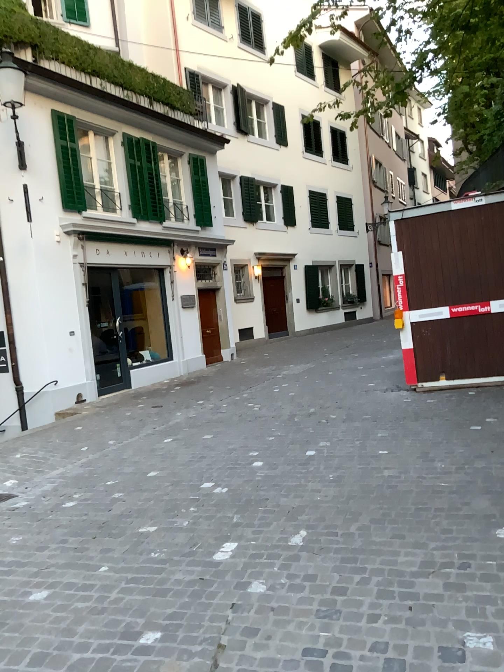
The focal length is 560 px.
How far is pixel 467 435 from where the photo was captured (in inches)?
191

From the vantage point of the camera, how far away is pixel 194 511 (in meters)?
3.98

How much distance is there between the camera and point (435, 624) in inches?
91.0

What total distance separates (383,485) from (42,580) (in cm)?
235

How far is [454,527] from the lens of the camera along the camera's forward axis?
322 cm

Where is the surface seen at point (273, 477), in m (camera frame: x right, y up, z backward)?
(0.18, -1.22, -4.59)

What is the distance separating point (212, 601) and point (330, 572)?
61cm

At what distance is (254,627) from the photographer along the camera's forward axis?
2.45 meters

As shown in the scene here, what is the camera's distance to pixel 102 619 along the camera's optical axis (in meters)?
2.65

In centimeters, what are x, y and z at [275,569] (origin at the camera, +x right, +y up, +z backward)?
(13, -126, -293)

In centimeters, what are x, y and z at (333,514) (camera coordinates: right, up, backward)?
(54, -121, -364)

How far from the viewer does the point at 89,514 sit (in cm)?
416

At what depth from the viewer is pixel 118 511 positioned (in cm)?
415

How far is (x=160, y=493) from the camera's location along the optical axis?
176 inches
